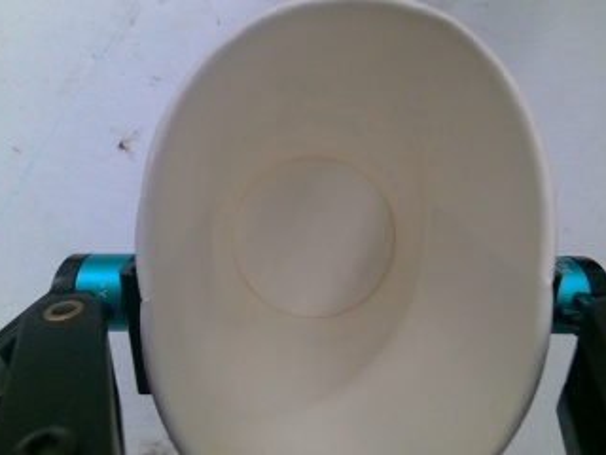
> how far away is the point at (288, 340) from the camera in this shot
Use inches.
It's roughly 3.9 inches from the lens.
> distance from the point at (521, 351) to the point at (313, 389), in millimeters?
41 millimeters or so.
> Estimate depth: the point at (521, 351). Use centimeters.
The depth is 7.2 centimeters.
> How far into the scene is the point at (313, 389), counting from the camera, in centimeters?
I'd estimate 8.7 centimeters.
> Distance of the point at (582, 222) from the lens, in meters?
About 0.201 meters.
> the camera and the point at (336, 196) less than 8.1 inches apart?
yes
